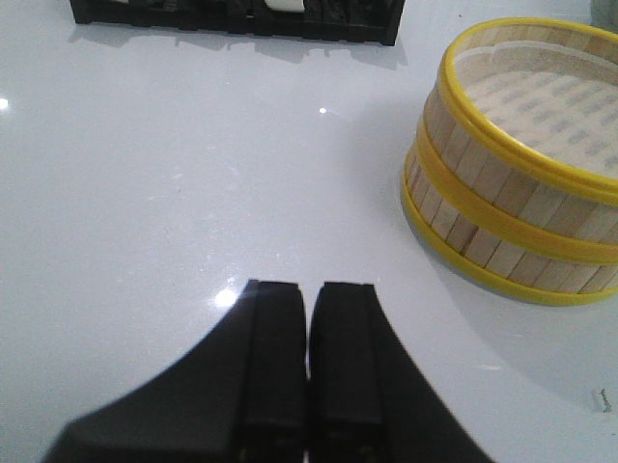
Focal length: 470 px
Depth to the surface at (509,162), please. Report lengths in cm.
It's 30.0 cm away.

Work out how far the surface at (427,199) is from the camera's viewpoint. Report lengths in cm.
I'd estimate 38.8 cm.

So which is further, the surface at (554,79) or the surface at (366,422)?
The surface at (554,79) is more distant.

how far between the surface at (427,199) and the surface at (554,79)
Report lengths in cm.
They're about 13.0 cm apart.

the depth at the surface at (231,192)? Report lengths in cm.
Roughly 42.0 cm.

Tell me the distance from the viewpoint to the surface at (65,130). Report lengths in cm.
Approximately 45.3 cm.

